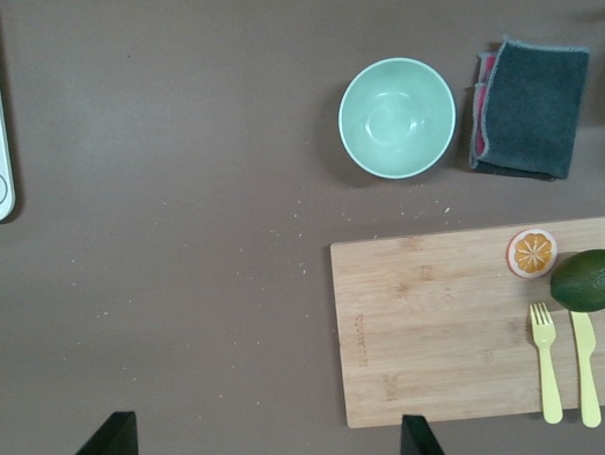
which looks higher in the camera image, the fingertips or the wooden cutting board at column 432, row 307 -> The wooden cutting board at column 432, row 307
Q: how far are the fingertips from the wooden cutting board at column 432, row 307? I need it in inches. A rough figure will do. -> Roughly 16 inches
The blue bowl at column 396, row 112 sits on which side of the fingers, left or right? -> Right
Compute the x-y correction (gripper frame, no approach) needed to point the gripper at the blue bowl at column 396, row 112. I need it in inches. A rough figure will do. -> 5 inches to the right, 7 inches up
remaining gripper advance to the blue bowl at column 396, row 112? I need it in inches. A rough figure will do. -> Roughly 14 inches
